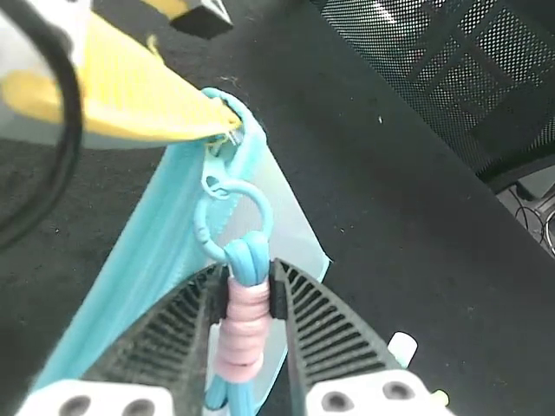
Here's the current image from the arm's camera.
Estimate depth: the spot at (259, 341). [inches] 5.3 in
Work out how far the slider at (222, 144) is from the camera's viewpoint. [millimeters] 159 mm
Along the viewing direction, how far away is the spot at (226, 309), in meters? 0.131 m
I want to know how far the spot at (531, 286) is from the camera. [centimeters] 40.2 cm
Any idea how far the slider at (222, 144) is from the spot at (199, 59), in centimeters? 29.2 cm
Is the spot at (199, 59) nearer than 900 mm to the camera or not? yes
